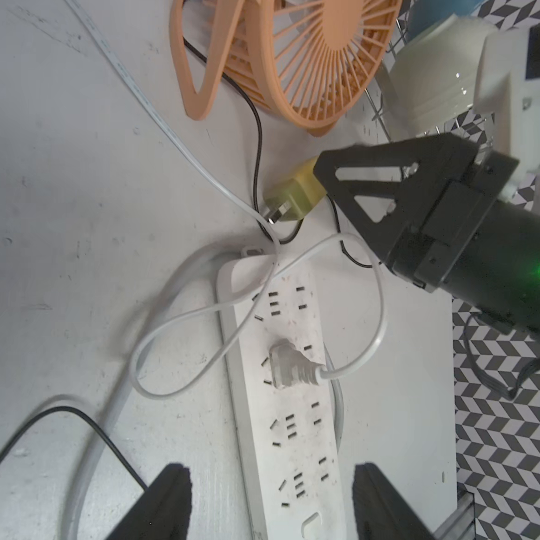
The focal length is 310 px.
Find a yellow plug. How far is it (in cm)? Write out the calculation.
Position in the image: (292, 197)
Edges: (285, 178), (309, 210)
Size in pixels = √((309 − 285)² + (210 − 178)²) = 40 px
Physical size ≈ 3.2 cm
Depth = focal length × physical size / size in pixels = 310 × 3.2 / 40 = 24.8 cm
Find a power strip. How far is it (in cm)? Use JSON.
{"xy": [283, 419], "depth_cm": 22.7}
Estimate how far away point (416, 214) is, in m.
0.175
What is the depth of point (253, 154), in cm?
27.9
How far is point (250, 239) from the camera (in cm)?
26.8
